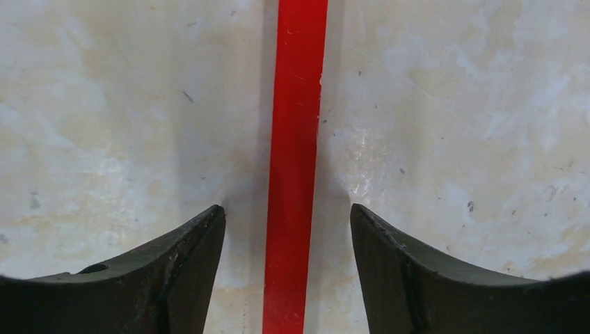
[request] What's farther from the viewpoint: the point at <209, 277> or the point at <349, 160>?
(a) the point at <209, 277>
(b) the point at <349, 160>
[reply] b
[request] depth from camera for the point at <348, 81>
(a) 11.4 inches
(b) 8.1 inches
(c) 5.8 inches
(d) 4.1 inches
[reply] c
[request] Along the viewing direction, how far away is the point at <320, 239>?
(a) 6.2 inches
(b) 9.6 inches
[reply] a
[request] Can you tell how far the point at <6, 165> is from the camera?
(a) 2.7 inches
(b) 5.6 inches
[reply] b
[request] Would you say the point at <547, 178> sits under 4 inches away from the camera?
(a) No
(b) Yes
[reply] a
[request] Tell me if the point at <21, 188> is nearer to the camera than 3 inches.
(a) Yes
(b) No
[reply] b
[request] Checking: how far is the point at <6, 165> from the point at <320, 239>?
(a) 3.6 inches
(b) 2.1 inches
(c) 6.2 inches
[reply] c
